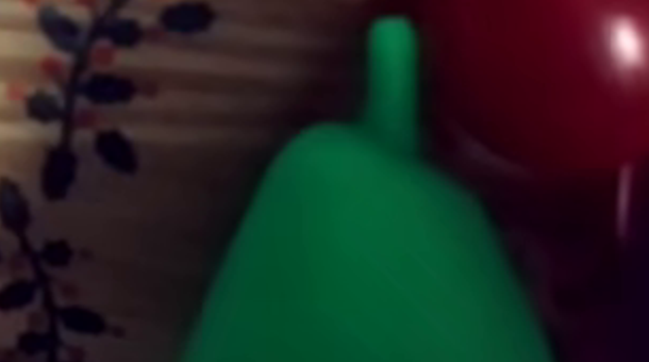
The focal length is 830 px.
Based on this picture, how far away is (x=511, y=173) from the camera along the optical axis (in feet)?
0.418

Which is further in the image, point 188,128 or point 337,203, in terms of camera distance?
point 188,128

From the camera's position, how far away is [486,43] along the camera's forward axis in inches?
3.81

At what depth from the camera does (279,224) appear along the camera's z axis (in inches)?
4.07

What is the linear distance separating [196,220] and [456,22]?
0.053 metres

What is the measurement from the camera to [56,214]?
0.125 meters

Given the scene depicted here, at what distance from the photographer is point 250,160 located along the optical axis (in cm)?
12.7

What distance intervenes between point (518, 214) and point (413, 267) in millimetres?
38

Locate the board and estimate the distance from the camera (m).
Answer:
[84, 60], 0.119 m

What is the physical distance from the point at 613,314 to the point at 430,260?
5.3 centimetres

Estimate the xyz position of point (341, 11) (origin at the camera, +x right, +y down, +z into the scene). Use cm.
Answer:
(0.2, -2.5, 12.1)

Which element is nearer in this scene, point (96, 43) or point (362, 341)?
point (362, 341)

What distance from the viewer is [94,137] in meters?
0.122

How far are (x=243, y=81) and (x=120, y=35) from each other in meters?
0.020

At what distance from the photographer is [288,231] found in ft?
0.336

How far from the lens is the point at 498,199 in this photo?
0.129 m

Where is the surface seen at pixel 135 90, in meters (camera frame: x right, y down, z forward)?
(-0.028, -0.014, 0.121)
